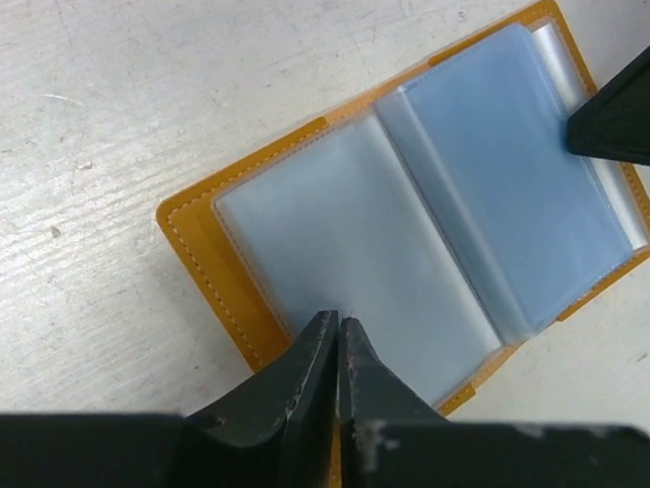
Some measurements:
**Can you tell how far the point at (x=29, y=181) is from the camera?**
around 14.5 cm

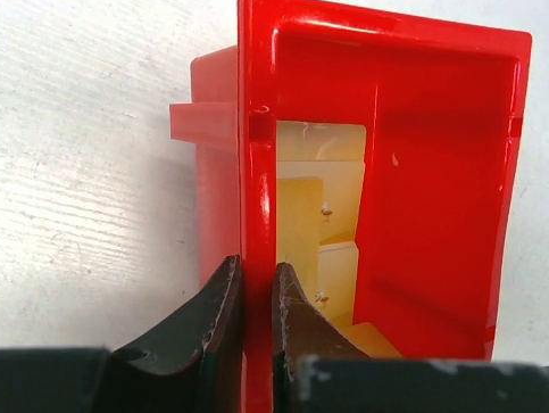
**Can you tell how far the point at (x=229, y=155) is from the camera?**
around 15.0 cm

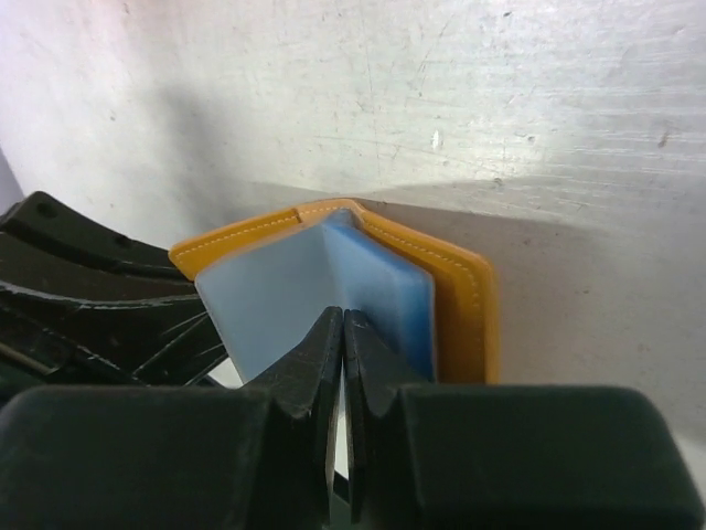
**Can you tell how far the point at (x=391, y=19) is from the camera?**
around 11.7 cm

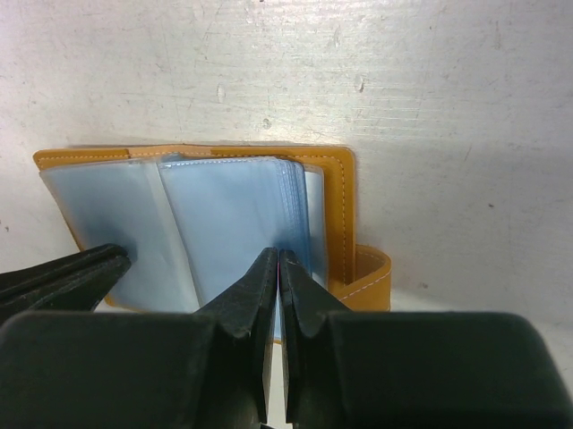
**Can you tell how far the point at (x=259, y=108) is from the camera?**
around 13.2 cm

